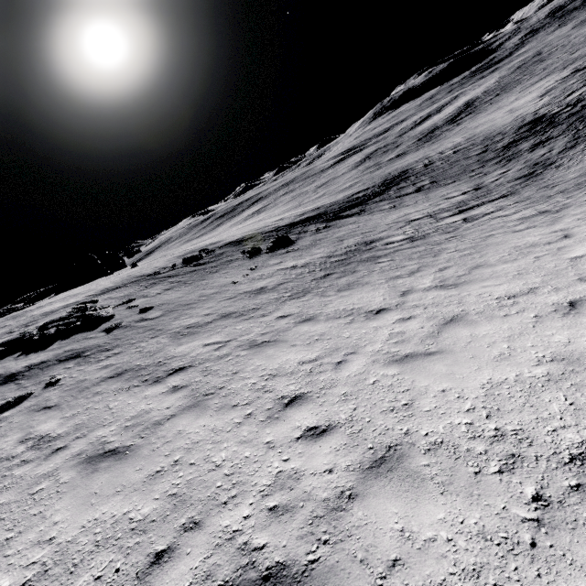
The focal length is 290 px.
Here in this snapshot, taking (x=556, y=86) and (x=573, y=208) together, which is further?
(x=556, y=86)

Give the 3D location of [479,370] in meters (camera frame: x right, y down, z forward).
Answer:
(3.06, 1.27, 4.82)

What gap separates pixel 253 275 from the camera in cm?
1816

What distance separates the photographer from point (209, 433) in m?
5.20

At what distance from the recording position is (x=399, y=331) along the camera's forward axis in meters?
7.00

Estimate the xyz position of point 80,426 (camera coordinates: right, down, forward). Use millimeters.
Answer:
(-4791, 2998, 6594)

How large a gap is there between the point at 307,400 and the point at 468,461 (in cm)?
269

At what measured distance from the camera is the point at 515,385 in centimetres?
425

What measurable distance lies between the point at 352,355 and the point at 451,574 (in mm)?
4208

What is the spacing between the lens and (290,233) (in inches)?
1094

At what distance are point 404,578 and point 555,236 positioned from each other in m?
11.9

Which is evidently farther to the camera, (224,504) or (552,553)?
(224,504)

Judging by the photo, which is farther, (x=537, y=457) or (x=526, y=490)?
(x=537, y=457)

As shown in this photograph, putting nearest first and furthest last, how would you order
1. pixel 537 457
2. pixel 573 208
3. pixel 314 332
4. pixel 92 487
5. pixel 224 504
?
1. pixel 537 457
2. pixel 224 504
3. pixel 92 487
4. pixel 314 332
5. pixel 573 208

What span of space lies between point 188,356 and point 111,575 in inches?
230

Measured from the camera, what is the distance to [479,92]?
5994 cm

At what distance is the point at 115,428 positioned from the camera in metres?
6.12

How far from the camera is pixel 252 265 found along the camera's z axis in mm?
20547

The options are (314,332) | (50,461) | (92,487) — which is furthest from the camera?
(314,332)

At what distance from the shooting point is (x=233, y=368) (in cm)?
741

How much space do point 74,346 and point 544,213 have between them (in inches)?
845

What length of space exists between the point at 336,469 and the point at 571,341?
4.44 metres

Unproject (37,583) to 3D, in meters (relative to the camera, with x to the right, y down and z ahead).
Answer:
(-2.94, 3.35, 3.38)
